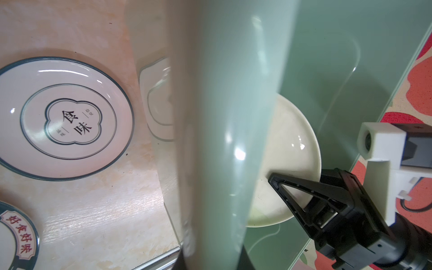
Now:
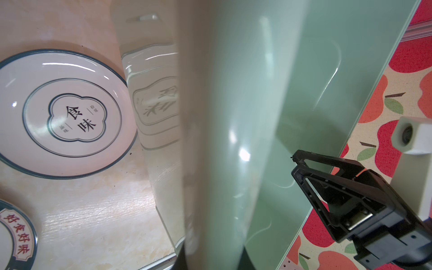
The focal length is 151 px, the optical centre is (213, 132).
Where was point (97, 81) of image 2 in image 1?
[92, 85]
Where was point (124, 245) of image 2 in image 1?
[123, 242]
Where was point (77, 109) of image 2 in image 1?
[72, 113]
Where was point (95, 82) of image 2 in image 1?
[89, 86]
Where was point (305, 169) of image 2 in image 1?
moved
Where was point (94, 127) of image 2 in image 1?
[90, 130]
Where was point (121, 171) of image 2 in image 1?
[118, 172]
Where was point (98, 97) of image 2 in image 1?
[93, 101]
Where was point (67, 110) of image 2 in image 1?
[63, 114]
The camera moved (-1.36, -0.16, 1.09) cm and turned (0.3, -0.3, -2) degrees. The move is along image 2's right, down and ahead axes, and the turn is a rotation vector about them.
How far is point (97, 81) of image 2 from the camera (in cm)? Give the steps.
Match in image 1: (92, 85)
Lens distortion: small
With the camera's turn undone = (92, 85) rotated by (-0.3, 0.3, 2) degrees = (95, 82)
Disparity in x = 95 - 97 = -2 px, too small to triangulate
Depth: about 25.1 cm
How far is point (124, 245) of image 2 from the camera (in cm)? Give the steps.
Match in image 1: (123, 242)
Lens distortion: small, but non-square pixels can throw off triangulation
Depth: about 30.9 cm
